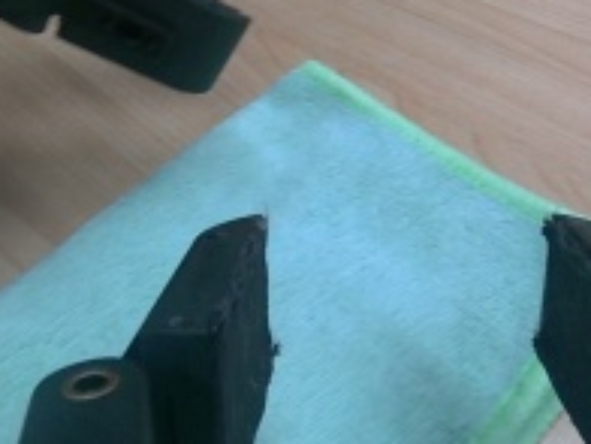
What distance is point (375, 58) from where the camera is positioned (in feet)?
0.728

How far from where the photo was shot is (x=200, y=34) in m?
0.162

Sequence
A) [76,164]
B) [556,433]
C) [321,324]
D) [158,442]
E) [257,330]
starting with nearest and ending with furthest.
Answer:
[158,442] → [257,330] → [556,433] → [321,324] → [76,164]

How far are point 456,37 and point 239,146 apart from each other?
8.7cm

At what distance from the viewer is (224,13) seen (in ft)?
0.528

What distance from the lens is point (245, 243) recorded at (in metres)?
0.093

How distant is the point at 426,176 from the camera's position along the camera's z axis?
180 millimetres

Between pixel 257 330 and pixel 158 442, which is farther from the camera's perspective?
pixel 257 330

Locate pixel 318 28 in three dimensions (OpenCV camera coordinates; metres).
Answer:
(0.009, -0.070, 0.238)

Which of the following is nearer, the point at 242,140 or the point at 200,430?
the point at 200,430

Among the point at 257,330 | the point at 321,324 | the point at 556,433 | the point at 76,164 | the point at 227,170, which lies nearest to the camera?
the point at 257,330

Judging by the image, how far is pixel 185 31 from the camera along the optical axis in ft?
0.527

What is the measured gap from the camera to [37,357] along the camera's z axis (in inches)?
6.43

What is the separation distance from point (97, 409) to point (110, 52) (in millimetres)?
115

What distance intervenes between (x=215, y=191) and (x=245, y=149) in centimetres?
1.7

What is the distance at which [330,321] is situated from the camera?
158mm

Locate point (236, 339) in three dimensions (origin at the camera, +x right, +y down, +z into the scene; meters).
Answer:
(-0.007, 0.014, 0.078)

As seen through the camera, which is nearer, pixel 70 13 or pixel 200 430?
pixel 200 430

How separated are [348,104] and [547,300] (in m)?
0.114

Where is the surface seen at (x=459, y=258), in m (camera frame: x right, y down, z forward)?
(0.042, 0.009, 0.163)

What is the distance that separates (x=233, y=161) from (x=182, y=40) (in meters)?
0.042

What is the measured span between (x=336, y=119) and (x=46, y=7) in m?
0.083

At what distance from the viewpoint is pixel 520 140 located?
0.190 m
